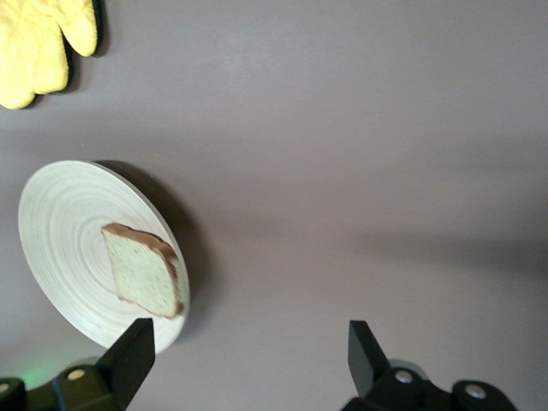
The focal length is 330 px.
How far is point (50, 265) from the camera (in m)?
0.52
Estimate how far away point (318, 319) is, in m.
0.41
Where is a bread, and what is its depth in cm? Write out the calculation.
Position in the image: (147, 270)
Edges: (136, 230), (158, 315)
Size in the image = sqrt((158 - 136)**2 + (315 - 230)**2) = 88 px
Actual size ~ 11.6 cm
Distance from the camera = focal length * actual size / size in the image = 330 * 11.6 / 88 = 43.5 cm
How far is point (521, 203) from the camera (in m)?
0.29
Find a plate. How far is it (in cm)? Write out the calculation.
Position in the image: (71, 197)
Edges: (37, 172), (172, 341)
Size in the image = sqrt((172 - 37)**2 + (341 - 172)**2) = 216 px
Actual size ~ 29.4 cm
Distance from the camera = focal length * actual size / size in the image = 330 * 29.4 / 216 = 44.9 cm
